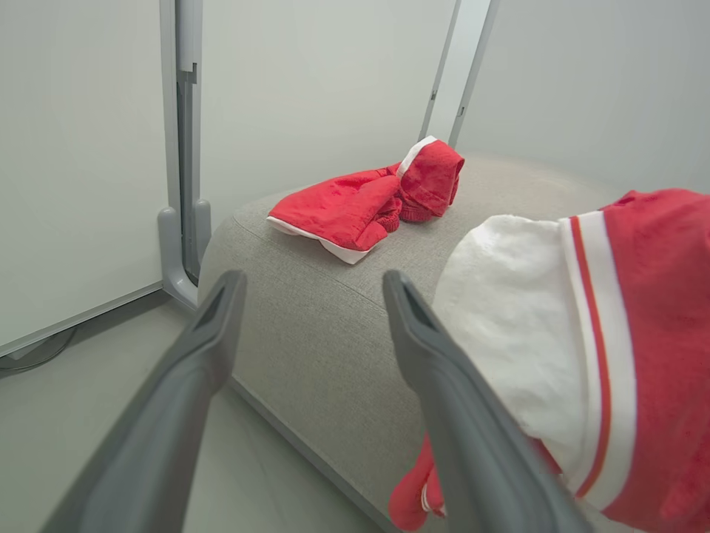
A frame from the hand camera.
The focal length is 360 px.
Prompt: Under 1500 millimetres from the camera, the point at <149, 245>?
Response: yes

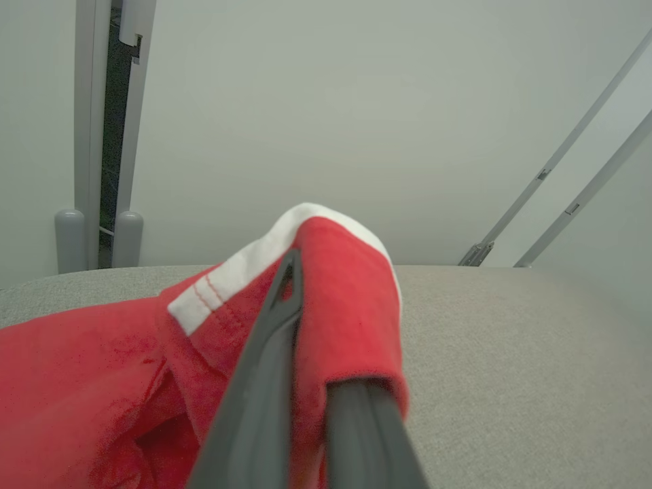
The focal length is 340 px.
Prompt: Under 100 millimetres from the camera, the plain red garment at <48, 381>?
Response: no

